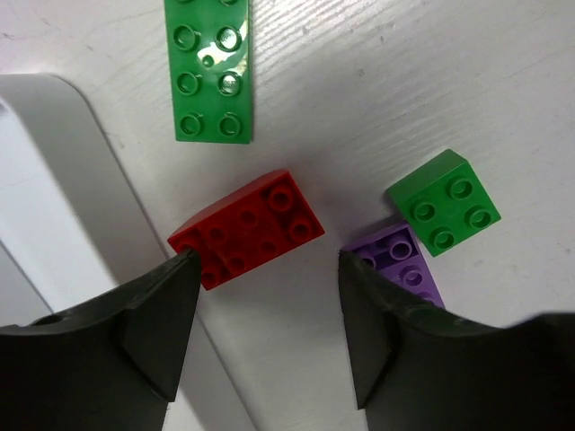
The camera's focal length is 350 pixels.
From this photo, how wide is the green square brick at (x=442, y=197)? In centimetres, please. Tell me briefly.
Somewhere near 3.2 centimeters.
The green square brick at (x=442, y=197) from the purple brick at (x=392, y=250), distance? In centimetres, please. Tell me briefly.
Looks like 3.1 centimeters.
what is distance of the green square brick at (x=442, y=197) to the camera
In centimetres, please. Tell me briefly.
Estimated at 14.4 centimeters.
